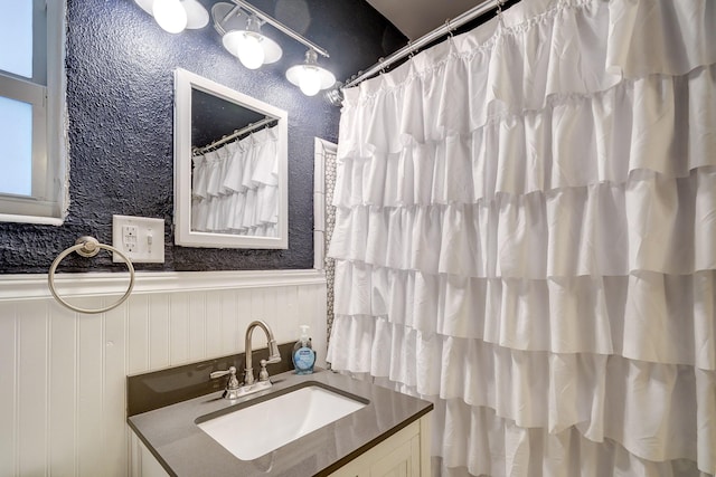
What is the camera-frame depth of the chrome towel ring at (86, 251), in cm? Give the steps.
Opposite edges: (47, 276), (135, 276)
Actual size across the line of sight: about 22.6 cm
Apparent size = 135 - 47 = 88 px
Focal length: about 320 px
Distance = focal length * actual size / apparent size = 320 * 22.6 / 88 = 82.2 cm
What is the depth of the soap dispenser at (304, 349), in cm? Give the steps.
Opposite edges: (304, 324), (304, 374)
Actual size across the line of sight: about 19.1 cm
Apparent size = 374 - 324 = 50 px
Distance = focal length * actual size / apparent size = 320 * 19.1 / 50 = 122.2 cm
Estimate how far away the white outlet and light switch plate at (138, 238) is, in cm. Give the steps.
Opposite edges: (112, 238), (164, 238)
Actual size across the line of sight: about 15.2 cm
Apparent size = 164 - 112 = 52 px
Distance = focal length * actual size / apparent size = 320 * 15.2 / 52 = 93.5 cm
